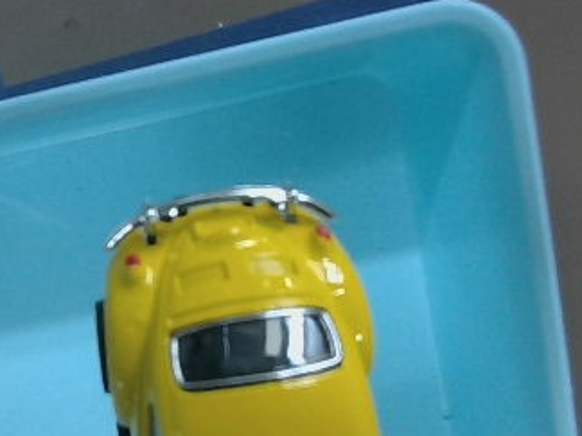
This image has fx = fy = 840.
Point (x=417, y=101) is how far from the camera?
25.4 centimeters

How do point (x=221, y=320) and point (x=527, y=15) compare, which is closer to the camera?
point (x=221, y=320)

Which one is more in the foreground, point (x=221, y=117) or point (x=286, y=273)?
point (x=286, y=273)

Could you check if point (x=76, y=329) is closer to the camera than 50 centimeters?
yes

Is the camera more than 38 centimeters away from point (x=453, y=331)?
no

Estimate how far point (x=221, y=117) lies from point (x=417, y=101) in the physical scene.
6.0 centimeters

